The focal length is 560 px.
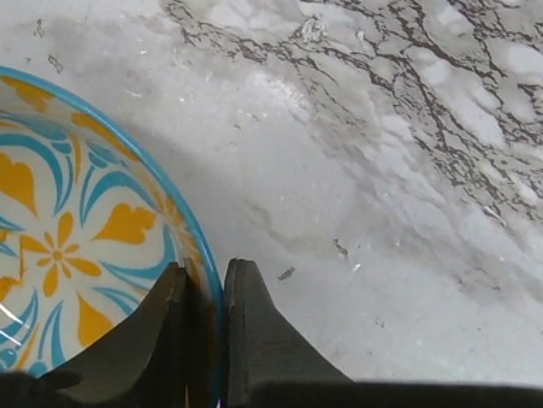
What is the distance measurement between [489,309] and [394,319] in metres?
0.031

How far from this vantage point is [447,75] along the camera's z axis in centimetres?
17.7

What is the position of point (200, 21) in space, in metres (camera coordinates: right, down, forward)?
(-0.023, -0.058, 0.176)

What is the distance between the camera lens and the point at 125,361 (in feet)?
0.264

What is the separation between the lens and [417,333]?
187mm

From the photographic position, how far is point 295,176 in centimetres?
18.1

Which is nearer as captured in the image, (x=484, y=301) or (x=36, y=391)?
(x=36, y=391)

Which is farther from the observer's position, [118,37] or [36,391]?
[118,37]

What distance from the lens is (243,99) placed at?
178 millimetres

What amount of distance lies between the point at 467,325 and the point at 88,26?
0.517 ft

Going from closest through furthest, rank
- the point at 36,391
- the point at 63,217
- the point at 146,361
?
the point at 36,391, the point at 146,361, the point at 63,217

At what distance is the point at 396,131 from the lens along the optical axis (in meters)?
0.179

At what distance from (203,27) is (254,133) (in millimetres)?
37

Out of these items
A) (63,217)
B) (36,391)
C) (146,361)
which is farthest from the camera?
(63,217)

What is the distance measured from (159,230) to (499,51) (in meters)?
0.119

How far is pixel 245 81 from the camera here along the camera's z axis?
0.178 meters

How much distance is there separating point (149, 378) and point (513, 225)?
14.4 centimetres

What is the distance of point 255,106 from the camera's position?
0.179 meters

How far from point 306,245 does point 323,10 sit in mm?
75

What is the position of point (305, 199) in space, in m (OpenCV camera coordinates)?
(0.011, -0.002, 0.182)

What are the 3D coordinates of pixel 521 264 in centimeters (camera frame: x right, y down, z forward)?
(8.1, 1.9, 18.4)

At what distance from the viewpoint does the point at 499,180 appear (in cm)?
18.1

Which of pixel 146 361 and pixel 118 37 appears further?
pixel 118 37
